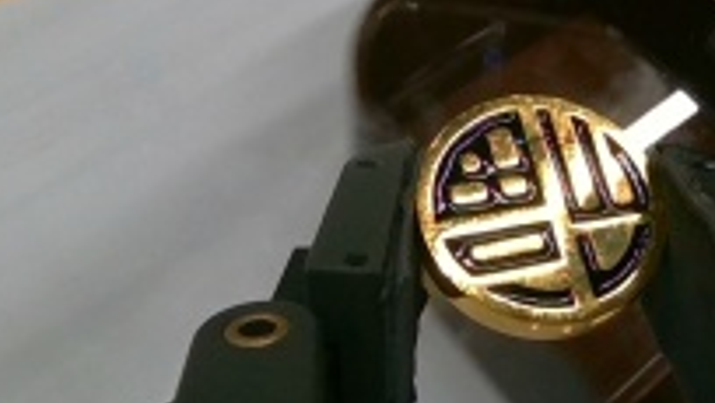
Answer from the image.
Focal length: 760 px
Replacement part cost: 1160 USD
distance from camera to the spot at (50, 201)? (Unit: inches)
10.2 inches

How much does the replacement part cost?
The replacement part costs 1160 USD.

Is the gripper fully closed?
No, it's partly open

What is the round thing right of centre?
A gold disc with a dark pattern

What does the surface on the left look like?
Plain, pale grey

